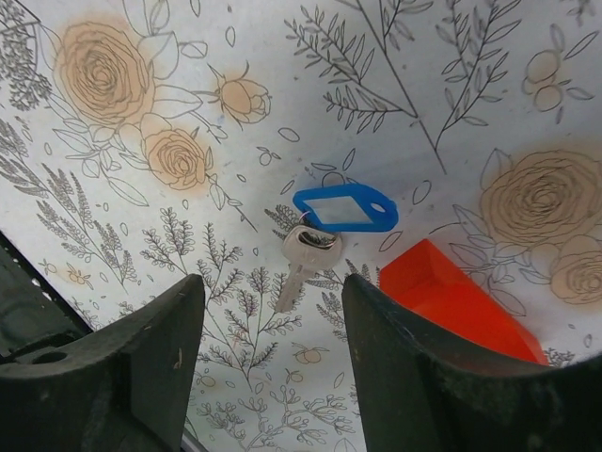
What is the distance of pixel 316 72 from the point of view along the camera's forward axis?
0.142 metres

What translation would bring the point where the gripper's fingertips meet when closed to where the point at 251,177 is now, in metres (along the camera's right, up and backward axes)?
(-0.010, 0.040, -0.017)

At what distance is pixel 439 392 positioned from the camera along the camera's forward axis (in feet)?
0.206

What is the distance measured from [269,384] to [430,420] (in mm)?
178

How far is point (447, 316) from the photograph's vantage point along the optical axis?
15.9 cm

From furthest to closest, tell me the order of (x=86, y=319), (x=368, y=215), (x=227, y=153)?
(x=86, y=319), (x=227, y=153), (x=368, y=215)

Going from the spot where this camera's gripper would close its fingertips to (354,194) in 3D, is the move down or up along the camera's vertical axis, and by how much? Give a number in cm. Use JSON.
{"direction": "up", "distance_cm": 3.0}

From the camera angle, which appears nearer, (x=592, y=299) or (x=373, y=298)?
(x=373, y=298)

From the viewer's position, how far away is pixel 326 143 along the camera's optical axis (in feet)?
0.506

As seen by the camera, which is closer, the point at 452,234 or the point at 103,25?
the point at 103,25

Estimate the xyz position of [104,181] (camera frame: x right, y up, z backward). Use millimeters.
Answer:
(-88, 20, -176)

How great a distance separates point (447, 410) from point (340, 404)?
18.5cm

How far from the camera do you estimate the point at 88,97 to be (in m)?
0.157

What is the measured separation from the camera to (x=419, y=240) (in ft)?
0.557

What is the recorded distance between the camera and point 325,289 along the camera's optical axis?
18.9 centimetres

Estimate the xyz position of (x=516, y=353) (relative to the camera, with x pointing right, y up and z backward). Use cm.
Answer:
(8.8, -5.2, -17.0)

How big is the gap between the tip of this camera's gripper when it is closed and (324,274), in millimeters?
43

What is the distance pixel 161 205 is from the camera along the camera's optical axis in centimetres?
17.8

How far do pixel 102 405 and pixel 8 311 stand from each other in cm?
22.0

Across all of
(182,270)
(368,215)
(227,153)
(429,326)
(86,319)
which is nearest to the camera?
(429,326)

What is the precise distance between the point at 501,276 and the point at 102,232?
18.1 cm

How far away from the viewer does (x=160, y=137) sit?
16.2cm

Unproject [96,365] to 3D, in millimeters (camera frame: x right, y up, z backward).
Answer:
(-34, -23, -64)

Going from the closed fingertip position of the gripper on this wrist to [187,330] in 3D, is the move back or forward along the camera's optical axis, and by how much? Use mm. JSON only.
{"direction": "back", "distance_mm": 31}

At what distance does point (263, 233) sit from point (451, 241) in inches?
3.05

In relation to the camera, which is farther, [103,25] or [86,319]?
[86,319]
